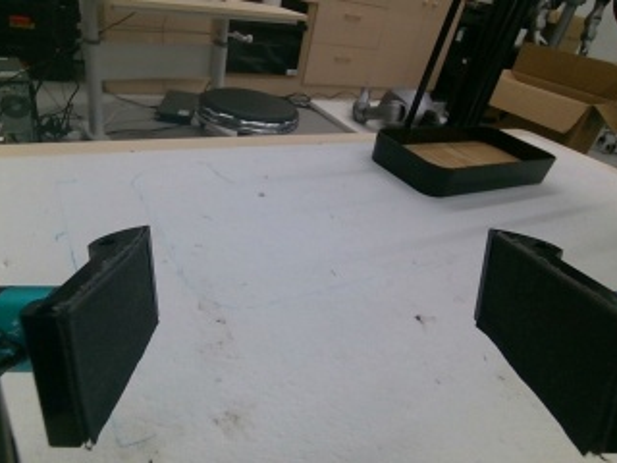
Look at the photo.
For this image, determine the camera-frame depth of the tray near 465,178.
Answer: 41.6 cm
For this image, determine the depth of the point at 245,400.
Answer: 17.5 cm
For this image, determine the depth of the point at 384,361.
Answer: 21.4 cm
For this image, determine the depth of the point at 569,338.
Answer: 7.5 cm
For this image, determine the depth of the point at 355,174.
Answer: 43.8 cm
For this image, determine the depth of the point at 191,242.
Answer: 26.7 cm
